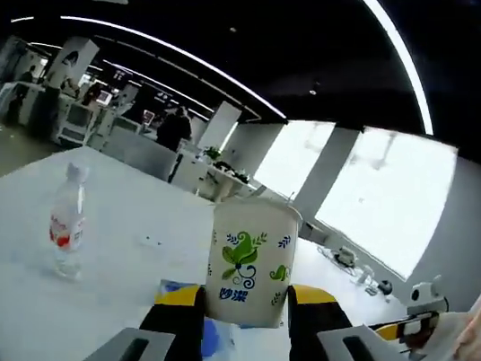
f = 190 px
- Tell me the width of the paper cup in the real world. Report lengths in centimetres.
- 5.0 cm
